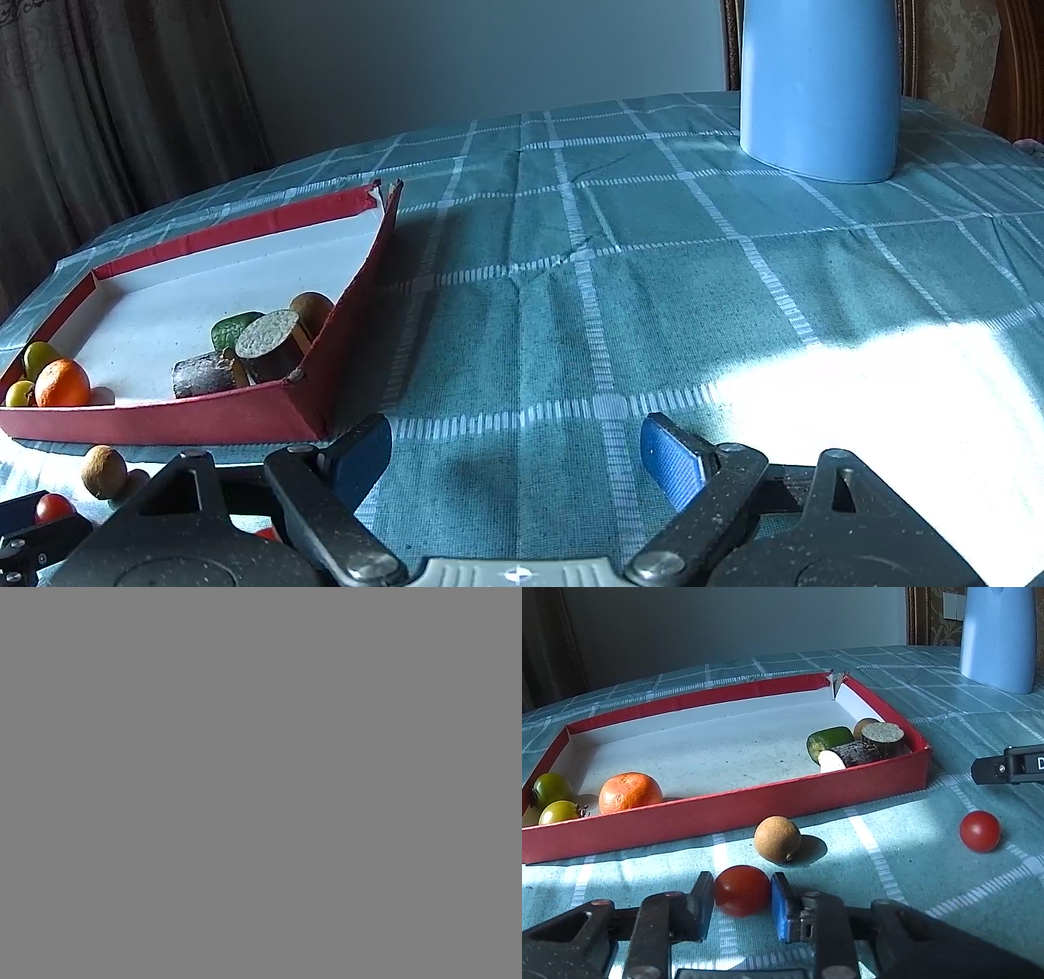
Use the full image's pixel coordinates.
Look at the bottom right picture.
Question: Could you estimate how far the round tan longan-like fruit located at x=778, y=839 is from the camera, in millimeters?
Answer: 175

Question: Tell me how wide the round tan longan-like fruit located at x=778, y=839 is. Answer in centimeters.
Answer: 2.7

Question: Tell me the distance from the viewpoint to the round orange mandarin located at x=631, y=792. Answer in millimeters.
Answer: 204

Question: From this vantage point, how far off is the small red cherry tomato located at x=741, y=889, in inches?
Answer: 5.4

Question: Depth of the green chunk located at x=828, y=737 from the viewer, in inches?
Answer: 9.3

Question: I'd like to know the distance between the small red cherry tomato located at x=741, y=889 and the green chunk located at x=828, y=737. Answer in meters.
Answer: 0.144

